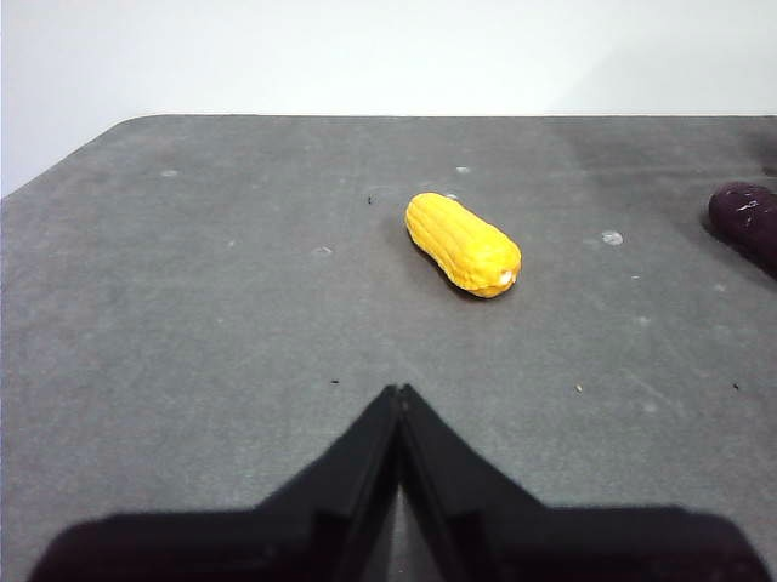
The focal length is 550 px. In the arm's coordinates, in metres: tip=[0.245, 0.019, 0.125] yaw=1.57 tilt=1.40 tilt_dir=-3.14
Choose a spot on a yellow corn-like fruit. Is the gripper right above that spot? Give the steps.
Yellow corn-like fruit: at (461, 244)
Spot straight below the gripper: below the image
Gap right in the image ≈ 0.041 m
Gap up in the image ≈ 0.242 m
Image right, in the arm's axes = (cos(yaw), sin(yaw)) = (cos(1.57), sin(1.57)) = (0.001, 1.000)
Image up, in the arm's axes = (-sin(yaw), cos(yaw)) = (-1.000, 0.001)
Move = gap right * image right + gap up * image up = 0.041 * (0.001, 1.000) + 0.242 * (-1.000, 0.001) = (-0.242, 0.041) m
New position = tip + move = (0.245, 0.019) + (-0.242, 0.041) = (0.003, 0.060) m
Length of the move = sqrt((-0.242)^2 + 0.041^2) = 0.245 m
Lined up (within 0.02 m)? 0.245 >= 0.02, so no
